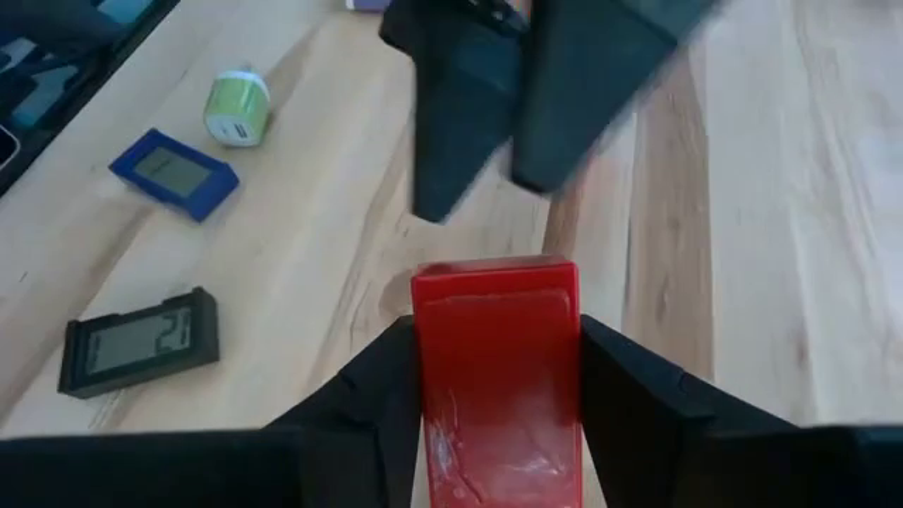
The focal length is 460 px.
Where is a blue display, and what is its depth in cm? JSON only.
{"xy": [184, 177], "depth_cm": 25.9}
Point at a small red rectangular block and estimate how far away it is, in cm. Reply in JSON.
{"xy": [497, 309], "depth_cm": 9.4}
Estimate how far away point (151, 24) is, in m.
0.35
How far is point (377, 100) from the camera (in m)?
0.30
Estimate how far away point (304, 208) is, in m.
0.26
